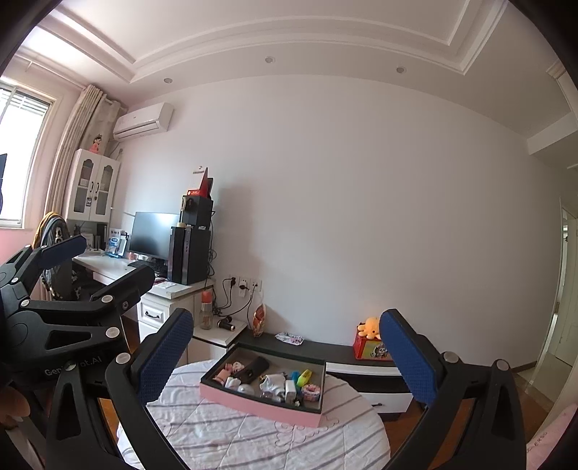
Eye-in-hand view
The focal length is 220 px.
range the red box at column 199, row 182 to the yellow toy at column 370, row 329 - 149.7 centimetres.
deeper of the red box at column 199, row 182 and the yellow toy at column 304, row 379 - The red box.
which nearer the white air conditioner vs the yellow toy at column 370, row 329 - The yellow toy.
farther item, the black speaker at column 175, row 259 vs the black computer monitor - The black computer monitor.
